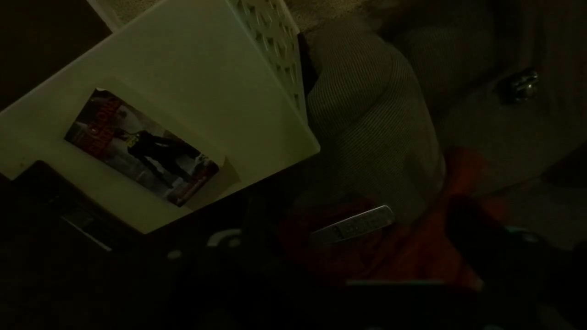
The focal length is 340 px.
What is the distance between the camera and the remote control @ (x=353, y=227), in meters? Maybe 0.620 meters.
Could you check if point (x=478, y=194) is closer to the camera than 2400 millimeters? Yep.
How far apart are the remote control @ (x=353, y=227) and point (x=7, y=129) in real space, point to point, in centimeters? My estimate is 54.5 centimeters.
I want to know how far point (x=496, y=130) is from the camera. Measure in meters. 0.866 meters or so.
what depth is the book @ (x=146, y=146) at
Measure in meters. That's 0.434 meters.
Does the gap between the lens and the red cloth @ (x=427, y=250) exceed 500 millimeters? Yep.
